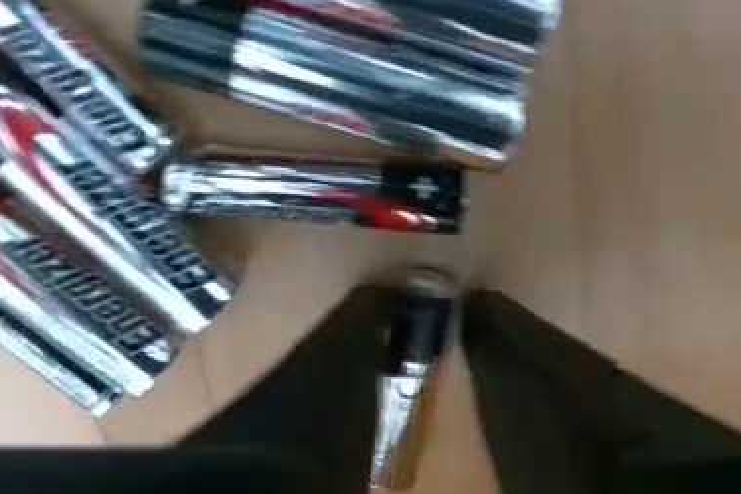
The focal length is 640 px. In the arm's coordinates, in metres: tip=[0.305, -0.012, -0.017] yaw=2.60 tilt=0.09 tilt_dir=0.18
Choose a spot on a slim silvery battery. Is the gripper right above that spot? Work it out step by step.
Slim silvery battery: pixel (408, 372)
Where the gripper would land: (439, 314)
Error right in the image: about -0.005 m
Error up in the image: about -0.003 m
Image right, in the arm's axes = (cos(yaw), sin(yaw)) = (cos(2.60), sin(2.60)) = (-0.857, 0.516)
Image up, in the arm's axes = (-sin(yaw), cos(yaw)) = (-0.516, -0.857)
Move = error right * image right + error up * image up = -0.005 * (-0.857, 0.516) + (-0.003) * (-0.516, -0.857) = (0.006, 0.000) m
New position = tip + move = (0.305, -0.012) + (0.006, 0.000) = (0.311, -0.012) m
Distance to move = sqrt(0.006^2 + 0.000^2) = 0.006 m
Lined up (within 0.02 m)? 0.006 < 0.02, so yes
